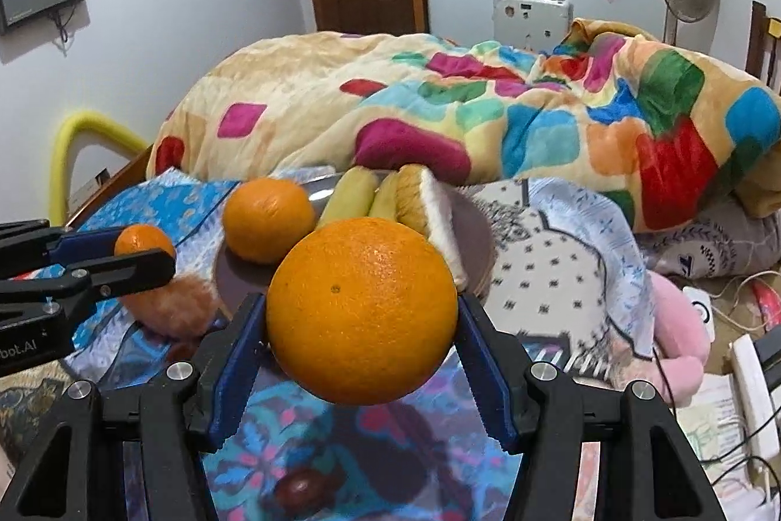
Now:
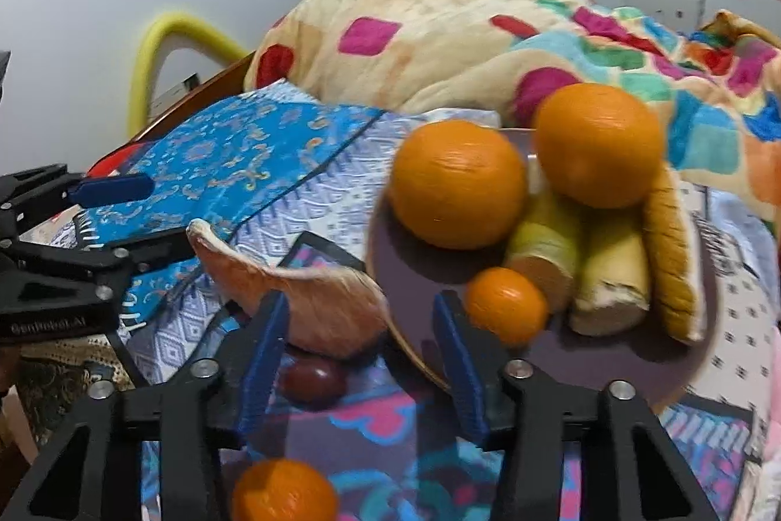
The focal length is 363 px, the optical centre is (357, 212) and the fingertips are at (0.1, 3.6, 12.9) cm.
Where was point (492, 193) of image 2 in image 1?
[279, 221]
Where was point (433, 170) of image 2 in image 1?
[240, 213]
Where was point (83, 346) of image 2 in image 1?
[40, 372]
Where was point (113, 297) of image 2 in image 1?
[62, 313]
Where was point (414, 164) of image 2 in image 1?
[230, 212]
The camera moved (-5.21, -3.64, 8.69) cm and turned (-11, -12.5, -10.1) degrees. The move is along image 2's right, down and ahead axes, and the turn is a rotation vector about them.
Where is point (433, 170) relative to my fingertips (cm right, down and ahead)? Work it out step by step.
Match in image 1: (240, 213)
Lens distortion: small
Without the rotation = (240, 213) rotated by (11, 12.5, 10.1) degrees = (329, 131)
Disparity in x = 329 - 433 = -104 px
Pixels from centre = 329 - 357 = -28 px
Depth = (focal length * move right - pixels from centre * move ahead) / disparity = (363 * (-5.21) - (-28) * 8.69) / (-104) = (-1891.23 - (-243.32)) / (-104) = -1647.91 / (-104) = 15.8 cm
Right of the camera = (x - centre x) * depth / focal length = (433 - 357) * 15.8 / 363 = 3.3 cm
Down from the camera = (y - centre y) * depth / focal length = (170 - 212) * 15.8 / 363 = -1.8 cm
Offset = (right, down, depth) - fingertips = (3.3, -1.8, 15.8) - (0.1, 3.6, 12.9) = (3.2, -5.4, 2.9) cm
Between the fingers? no
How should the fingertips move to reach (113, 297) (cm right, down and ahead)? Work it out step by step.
Match in image 1: (62, 313)
Lens distortion: large, but it has little effect on this depth
Without the rotation = (62, 313) rotated by (11, 12.5, 10.1) degrees = (174, 194)
Disparity in y = 194 - 297 = -103 px
Pixels from centre = 194 - 212 = -18 px
Depth = (focal length * move down - pixels from centre * move ahead) / disparity = (363 * (-3.64) - (-18) * 8.69) / (-103) = (-1321.32 - (-156.42)) / (-103) = -1164.9 / (-103) = 11.3 cm
Right of the camera ≈ -9.3 cm
Down from the camera ≈ 3.3 cm
Offset = (right, down, depth) - fingertips = (-9.3, 3.3, 11.3) - (0.1, 3.6, 12.9) = (-9.4, -0.3, -1.6) cm
Between the fingers? no
